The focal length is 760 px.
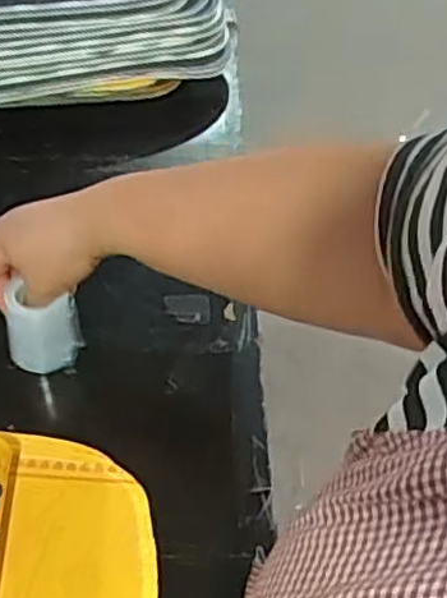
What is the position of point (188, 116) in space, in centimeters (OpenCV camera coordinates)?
(-4.2, -19.9, 85.1)

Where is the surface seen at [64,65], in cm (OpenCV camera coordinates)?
(-17.0, -24.6, 80.2)

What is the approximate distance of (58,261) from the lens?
0.527m

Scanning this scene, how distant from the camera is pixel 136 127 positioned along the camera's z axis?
2.737 feet

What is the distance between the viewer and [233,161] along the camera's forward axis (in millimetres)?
474

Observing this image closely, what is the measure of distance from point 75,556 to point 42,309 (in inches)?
7.26

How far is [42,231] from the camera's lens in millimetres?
529

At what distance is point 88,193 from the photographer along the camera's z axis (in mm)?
528

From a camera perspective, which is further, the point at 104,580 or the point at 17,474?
the point at 17,474

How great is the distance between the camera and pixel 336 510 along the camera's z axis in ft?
0.902

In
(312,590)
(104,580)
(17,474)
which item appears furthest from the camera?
(17,474)

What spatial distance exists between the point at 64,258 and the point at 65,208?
36 millimetres

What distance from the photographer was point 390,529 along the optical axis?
0.248 meters

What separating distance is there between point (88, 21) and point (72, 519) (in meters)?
0.557

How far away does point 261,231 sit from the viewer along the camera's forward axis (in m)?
0.449

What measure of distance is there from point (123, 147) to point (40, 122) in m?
0.097

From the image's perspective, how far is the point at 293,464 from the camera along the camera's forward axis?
163.5 centimetres

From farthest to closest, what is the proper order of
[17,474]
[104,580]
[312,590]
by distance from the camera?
[17,474]
[104,580]
[312,590]

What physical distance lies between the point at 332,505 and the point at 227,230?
219 mm

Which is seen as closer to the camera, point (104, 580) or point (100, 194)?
point (104, 580)

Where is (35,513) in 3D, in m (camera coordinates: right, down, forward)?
(-0.130, 0.148, 0.503)

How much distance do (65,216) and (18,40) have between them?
1.218 feet
